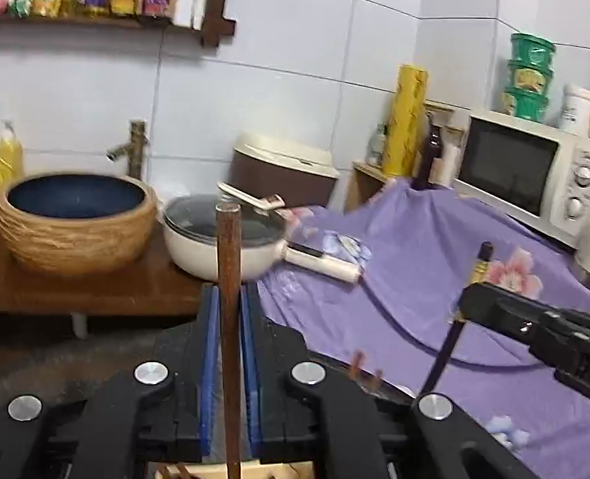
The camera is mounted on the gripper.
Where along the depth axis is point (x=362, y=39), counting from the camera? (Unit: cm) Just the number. 125.9
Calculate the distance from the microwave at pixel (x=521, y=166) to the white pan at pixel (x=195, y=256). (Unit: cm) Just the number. 82.8
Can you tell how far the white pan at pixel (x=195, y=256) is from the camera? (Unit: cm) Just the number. 84.8
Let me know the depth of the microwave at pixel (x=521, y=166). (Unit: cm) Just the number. 93.1
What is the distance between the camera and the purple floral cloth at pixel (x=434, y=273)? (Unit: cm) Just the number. 99.7
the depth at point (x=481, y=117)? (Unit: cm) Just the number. 103.4
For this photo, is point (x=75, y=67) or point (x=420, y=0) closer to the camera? point (x=75, y=67)
